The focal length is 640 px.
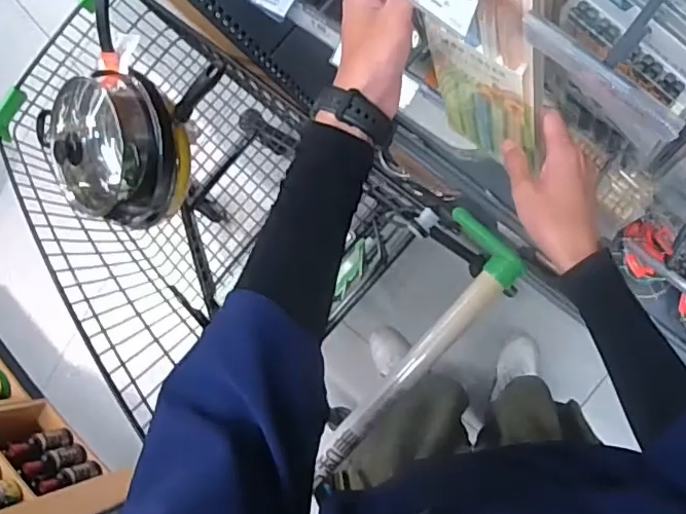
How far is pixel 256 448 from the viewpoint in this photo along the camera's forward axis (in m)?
0.388

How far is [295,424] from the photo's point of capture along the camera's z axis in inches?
16.38

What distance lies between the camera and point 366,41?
0.431 m

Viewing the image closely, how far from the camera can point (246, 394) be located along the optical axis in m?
0.400
